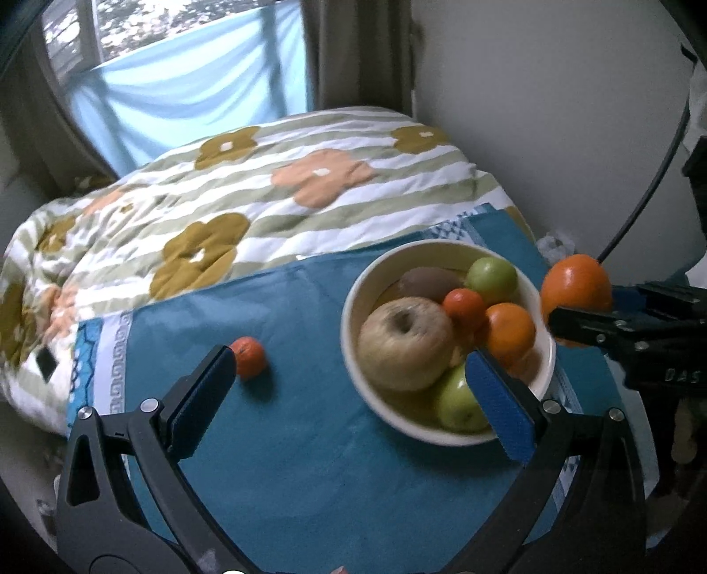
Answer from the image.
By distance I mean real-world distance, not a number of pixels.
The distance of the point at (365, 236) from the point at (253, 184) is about 0.381 m.
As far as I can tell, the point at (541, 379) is 0.178 m from the camera.
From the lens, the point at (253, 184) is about 0.722 m away.
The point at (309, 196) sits 0.684 m from the camera.
